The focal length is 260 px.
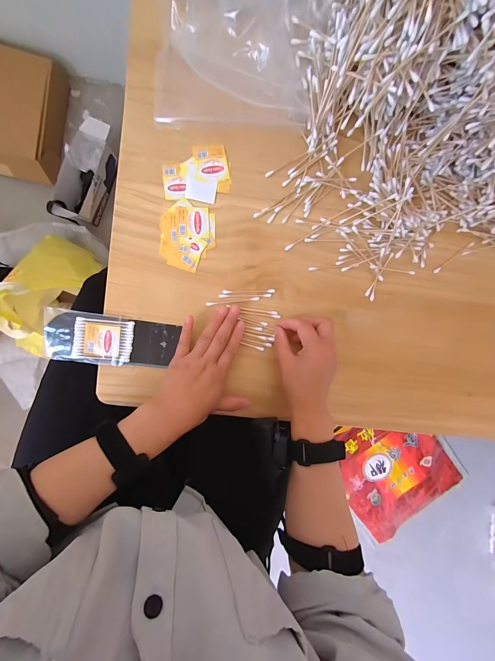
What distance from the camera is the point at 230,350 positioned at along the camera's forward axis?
341 mm

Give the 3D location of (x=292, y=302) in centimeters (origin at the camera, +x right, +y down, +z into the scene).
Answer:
(6.2, -3.9, 36.4)

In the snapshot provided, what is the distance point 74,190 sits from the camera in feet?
2.551

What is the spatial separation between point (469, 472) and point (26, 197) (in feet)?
6.447

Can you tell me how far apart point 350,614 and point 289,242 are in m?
0.396

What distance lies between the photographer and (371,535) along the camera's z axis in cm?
98.6

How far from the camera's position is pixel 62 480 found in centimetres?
23.8

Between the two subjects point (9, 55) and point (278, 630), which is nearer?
point (278, 630)

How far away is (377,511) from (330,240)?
1087 mm

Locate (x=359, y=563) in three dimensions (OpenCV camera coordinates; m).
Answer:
(0.120, 0.249, 0.277)

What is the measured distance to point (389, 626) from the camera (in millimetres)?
235

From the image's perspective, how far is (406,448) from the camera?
0.985 m

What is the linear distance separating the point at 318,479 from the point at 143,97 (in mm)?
500

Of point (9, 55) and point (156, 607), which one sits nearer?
point (156, 607)

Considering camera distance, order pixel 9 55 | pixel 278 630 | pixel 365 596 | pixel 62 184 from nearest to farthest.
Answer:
pixel 278 630 → pixel 365 596 → pixel 62 184 → pixel 9 55

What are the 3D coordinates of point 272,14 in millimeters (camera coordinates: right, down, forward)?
(28, -358, 300)

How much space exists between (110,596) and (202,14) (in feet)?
1.831

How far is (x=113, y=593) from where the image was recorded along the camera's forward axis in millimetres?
173

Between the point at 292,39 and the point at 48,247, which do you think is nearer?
the point at 292,39

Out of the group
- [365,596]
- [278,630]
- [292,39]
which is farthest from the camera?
[292,39]

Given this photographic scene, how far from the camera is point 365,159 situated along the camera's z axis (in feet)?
1.183

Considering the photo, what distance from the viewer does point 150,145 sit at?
12.96 inches

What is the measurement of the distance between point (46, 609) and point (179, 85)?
0.493m
